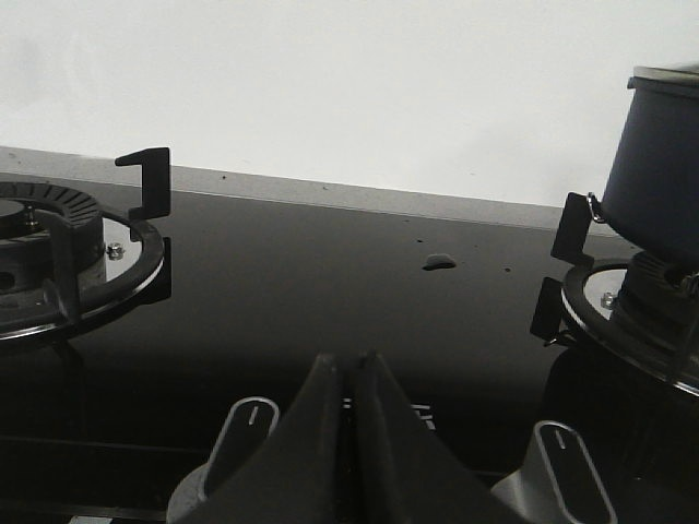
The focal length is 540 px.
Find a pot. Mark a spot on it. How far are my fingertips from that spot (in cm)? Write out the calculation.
Where the fingertips would meet: pixel (348, 393), depth ≈ 11.6 cm
Pot: pixel (660, 163), depth ≈ 27.8 cm
Forward = object depth − fingertip depth = 27.8 − 11.6 = 16.2 cm
Right of the fingertips ≈ 15.9 cm
Down from the fingertips ≈ -7.3 cm
Straight-line distance = √(forward² + right² + down²) = √(16.2² + 15.9² + (-7.3)²) = 23.8 cm
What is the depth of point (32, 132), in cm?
54.4
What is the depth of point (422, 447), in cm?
7.8
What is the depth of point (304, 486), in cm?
6.7
